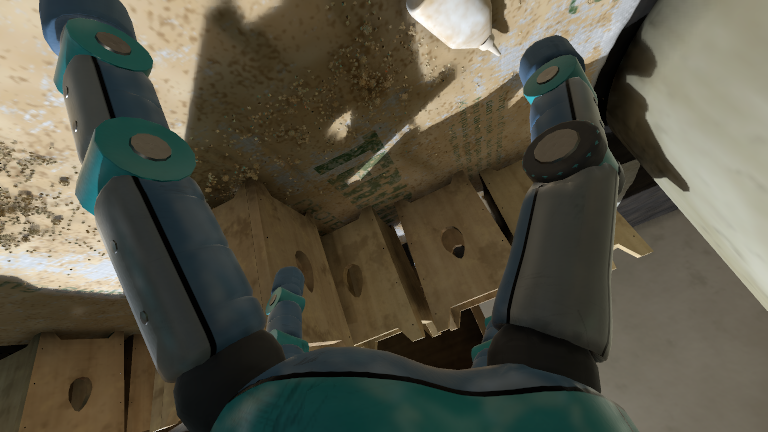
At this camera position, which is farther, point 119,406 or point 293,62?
point 119,406

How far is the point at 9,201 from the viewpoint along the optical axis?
7.81 inches

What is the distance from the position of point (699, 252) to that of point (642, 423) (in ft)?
2.58

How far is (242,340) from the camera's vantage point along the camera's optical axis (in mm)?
45

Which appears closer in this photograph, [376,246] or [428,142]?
[428,142]

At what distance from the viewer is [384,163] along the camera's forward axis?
0.30 meters

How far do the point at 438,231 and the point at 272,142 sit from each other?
0.21m

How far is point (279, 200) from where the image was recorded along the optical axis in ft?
0.97

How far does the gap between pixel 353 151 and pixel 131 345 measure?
0.52 meters

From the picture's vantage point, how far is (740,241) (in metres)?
0.25

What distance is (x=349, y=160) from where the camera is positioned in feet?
0.91

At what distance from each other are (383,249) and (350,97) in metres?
0.18

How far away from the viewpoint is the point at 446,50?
207 mm

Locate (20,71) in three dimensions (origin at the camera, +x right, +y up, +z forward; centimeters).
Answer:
(-17.7, 7.0, 14.1)

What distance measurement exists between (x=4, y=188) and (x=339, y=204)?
24.8cm

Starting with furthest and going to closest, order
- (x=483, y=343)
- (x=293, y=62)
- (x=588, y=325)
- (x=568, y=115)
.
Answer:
1. (x=293, y=62)
2. (x=483, y=343)
3. (x=568, y=115)
4. (x=588, y=325)

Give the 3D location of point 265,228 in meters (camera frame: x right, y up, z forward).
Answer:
(-0.096, -0.010, 0.233)

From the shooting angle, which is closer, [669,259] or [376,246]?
[376,246]

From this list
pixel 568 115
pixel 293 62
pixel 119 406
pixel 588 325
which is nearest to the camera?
pixel 588 325

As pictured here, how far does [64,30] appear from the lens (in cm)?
5.5

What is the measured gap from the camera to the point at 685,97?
0.782ft

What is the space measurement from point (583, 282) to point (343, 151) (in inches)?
9.41

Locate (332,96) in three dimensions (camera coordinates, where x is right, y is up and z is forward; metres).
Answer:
(-0.038, 0.087, 0.211)
